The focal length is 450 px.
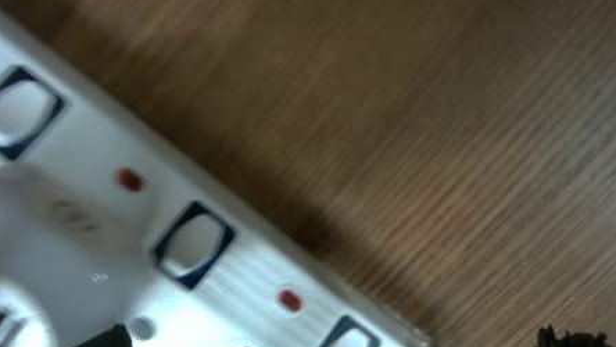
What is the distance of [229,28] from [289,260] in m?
0.070

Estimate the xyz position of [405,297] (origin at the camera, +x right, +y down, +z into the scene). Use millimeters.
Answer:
(34, 42, 150)

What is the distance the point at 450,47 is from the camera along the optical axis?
0.134 metres

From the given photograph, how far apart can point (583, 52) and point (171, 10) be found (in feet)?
0.407

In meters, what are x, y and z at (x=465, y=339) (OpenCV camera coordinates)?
(0.056, 0.059, 0.153)

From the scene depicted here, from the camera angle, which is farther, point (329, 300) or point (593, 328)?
point (593, 328)

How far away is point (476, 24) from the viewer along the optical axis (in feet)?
0.434

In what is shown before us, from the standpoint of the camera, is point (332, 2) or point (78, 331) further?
point (332, 2)

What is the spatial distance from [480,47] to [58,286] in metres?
0.125

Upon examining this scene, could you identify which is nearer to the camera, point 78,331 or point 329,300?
point 78,331

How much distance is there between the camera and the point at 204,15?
134 millimetres

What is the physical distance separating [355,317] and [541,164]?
3.04 inches

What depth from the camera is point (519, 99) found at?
0.446 ft

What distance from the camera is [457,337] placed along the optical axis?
0.153 meters

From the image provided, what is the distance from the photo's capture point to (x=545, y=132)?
0.138 meters

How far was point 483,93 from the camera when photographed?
13.6cm

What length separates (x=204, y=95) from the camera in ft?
0.454

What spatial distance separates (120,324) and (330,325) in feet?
0.187

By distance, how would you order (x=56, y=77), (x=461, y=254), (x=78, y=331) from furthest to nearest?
(x=461, y=254)
(x=56, y=77)
(x=78, y=331)

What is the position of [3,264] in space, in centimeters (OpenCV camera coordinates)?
(-5.7, 1.7, 8.8)

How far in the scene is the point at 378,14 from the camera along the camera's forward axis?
132 mm

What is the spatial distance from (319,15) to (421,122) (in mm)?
44

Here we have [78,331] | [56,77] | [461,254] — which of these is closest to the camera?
[78,331]
